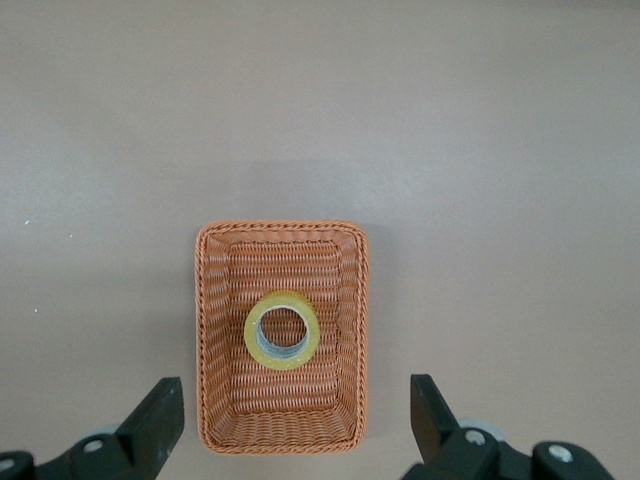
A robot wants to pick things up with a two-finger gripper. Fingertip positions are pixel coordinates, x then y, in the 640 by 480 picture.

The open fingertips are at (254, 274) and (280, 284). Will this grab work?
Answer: No

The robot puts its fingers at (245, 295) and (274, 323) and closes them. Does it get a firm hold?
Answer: Yes

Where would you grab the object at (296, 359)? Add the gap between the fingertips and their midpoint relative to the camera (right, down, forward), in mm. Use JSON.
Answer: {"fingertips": [[242, 315], [268, 323]], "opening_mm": 42, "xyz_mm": [-101, 119, 588]}

